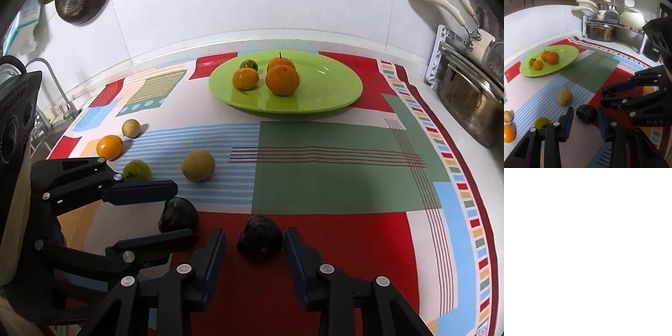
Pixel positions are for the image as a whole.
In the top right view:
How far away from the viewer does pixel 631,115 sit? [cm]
The depth is 7.2 centimetres.
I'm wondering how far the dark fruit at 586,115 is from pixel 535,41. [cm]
Somewhere around 37.5 centimetres.
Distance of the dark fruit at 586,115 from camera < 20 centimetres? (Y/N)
Y
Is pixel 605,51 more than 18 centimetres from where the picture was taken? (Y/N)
Y
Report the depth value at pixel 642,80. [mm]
119 millimetres or so.
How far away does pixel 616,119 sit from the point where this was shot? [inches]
The camera is 4.8 inches from pixel 616,119.
